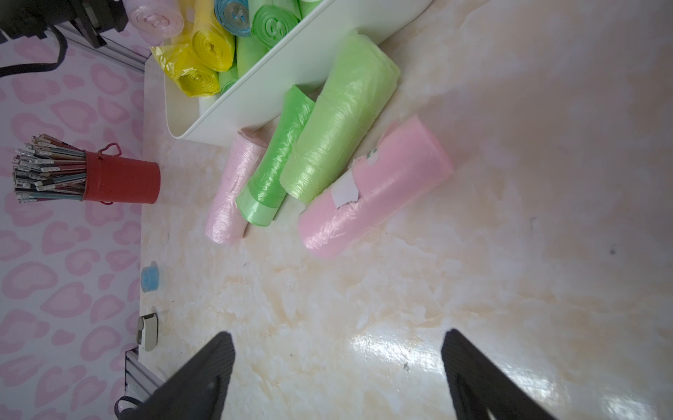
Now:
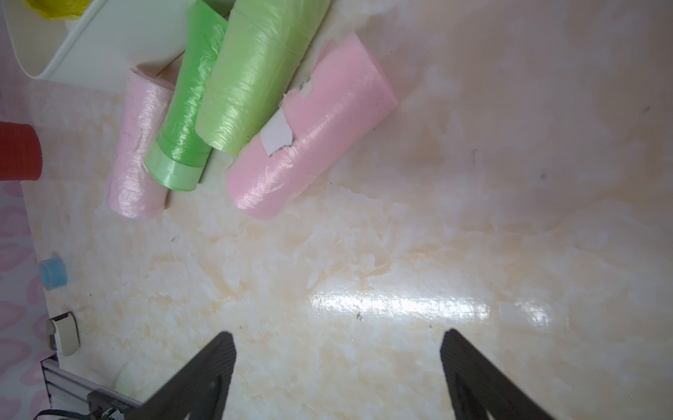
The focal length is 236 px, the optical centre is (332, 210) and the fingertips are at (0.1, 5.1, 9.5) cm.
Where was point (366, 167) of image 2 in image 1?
[421, 223]
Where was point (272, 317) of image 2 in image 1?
[321, 350]
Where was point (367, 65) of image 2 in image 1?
[426, 142]
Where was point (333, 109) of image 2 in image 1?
[395, 175]
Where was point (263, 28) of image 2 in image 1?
[342, 110]
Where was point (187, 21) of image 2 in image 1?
[283, 99]
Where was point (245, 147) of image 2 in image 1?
[316, 198]
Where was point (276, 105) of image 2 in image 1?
[345, 166]
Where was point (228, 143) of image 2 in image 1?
[303, 193]
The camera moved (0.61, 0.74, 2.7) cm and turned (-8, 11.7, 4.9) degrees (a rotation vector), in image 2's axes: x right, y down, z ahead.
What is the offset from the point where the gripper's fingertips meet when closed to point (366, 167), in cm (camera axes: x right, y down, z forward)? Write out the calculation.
Same point in image 1: (421, 223)
Lens distortion: small, but non-square pixels can throw off triangulation
Depth ≈ 18.2 cm
Right of the camera ≈ 2.6 cm
Down from the camera ≈ -3.1 cm
From the fingertips = (right, down, depth) - fingertips = (2.6, -3.1, 18.2) - (0.1, 5.1, 9.5) = (2.5, -8.2, 8.7) cm
Is that point where the fingertips would close? no
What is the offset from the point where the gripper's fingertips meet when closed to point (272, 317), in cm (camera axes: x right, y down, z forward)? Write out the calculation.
Same point in image 1: (321, 350)
Lens distortion: small
Without the rotation = (321, 350) rotated by (8, -11.7, -4.9) degrees = (284, 314)
Parallax in x = 284 - 272 = 12 px
Pixels from centre = 284 - 332 = -48 px
Depth = (focal length · move right - pixels from centre · move ahead) / parallax = (236 · 0.61 - (-48) · 2.7) / 12 = (143.96 - (-129.6)) / 12 = 273.56 / 12 = 22.8 cm
Right of the camera ≈ -5.9 cm
Down from the camera ≈ 9.6 cm
From the fingertips = (right, down, depth) - fingertips = (-5.9, 9.6, 22.8) - (0.1, 5.1, 9.5) = (-6.0, 4.5, 13.3) cm
Is that point where the fingertips would close? no
